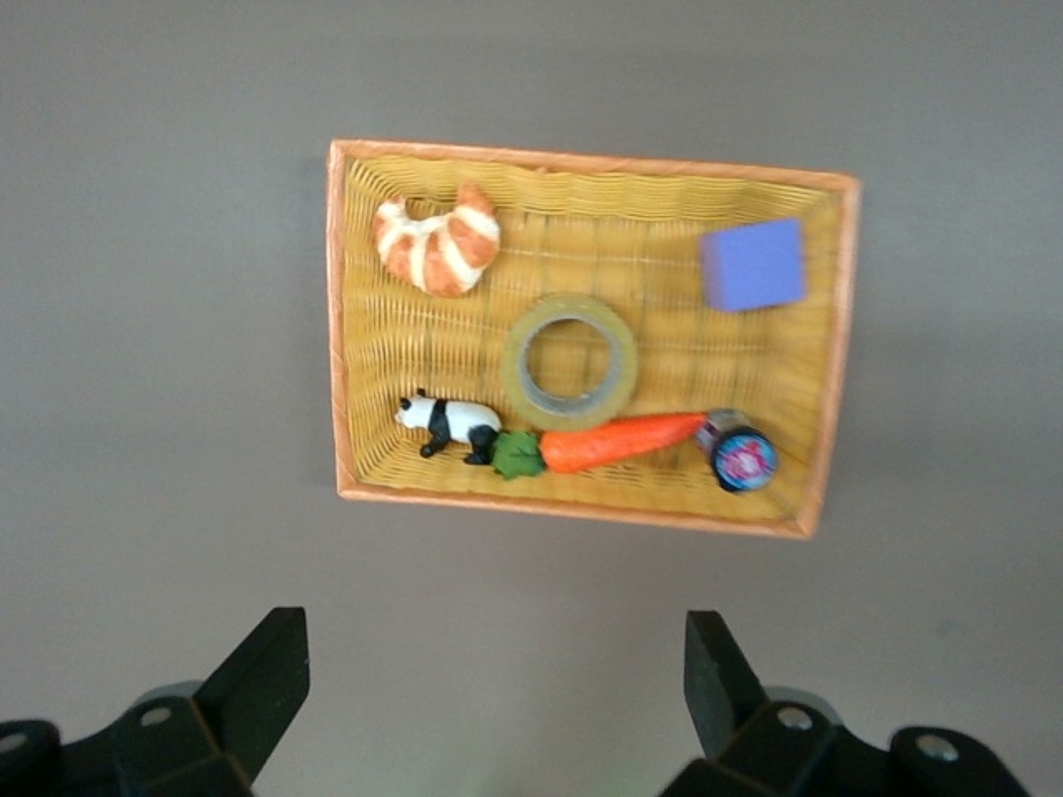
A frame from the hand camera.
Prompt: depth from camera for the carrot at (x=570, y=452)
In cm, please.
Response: Approximately 54 cm

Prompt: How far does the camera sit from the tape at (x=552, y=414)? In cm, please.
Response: Approximately 53 cm

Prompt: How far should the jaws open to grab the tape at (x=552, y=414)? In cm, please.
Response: Approximately 11 cm

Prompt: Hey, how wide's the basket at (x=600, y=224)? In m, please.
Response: Approximately 0.28 m

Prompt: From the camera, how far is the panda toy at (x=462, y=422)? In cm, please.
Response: Approximately 55 cm

